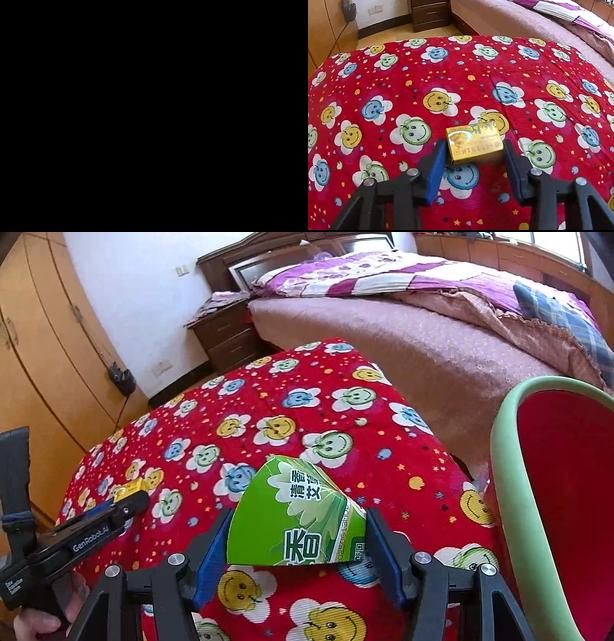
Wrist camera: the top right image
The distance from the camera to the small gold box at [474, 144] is 4 in.
